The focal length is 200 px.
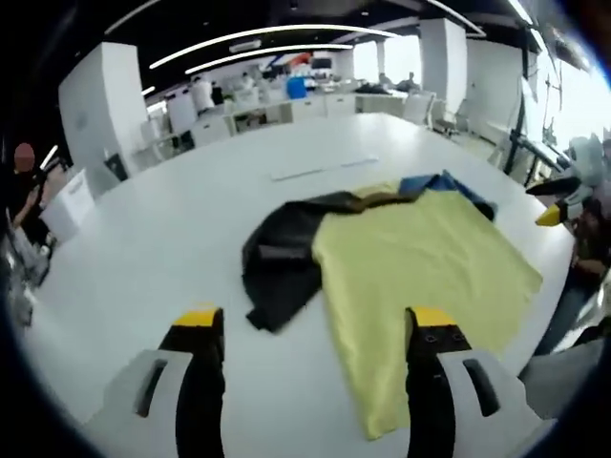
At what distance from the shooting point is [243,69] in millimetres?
4784

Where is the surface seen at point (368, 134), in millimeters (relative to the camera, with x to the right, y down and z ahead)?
(218, -352, 713)

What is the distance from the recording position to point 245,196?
433mm

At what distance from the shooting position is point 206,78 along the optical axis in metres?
4.57

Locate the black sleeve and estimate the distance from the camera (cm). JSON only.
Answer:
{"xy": [282, 262], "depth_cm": 26.2}

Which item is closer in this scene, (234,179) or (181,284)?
(181,284)

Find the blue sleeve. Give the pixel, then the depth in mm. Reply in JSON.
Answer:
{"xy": [449, 186], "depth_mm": 380}

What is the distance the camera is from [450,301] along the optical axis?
7.93 inches

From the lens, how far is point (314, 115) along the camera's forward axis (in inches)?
82.99

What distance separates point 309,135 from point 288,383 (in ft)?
2.54

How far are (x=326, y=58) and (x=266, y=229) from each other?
5660 mm

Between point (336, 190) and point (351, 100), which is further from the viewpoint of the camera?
point (351, 100)

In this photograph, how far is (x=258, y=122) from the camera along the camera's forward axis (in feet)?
13.36

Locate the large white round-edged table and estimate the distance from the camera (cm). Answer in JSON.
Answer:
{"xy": [172, 239], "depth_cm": 34.6}

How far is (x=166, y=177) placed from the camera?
622mm

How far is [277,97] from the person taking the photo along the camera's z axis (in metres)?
1.98

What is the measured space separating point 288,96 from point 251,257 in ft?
7.79

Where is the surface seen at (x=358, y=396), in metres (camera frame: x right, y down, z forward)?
(0.045, 0.168, 0.141)

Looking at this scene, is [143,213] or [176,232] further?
[143,213]

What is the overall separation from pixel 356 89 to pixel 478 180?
97.85 inches
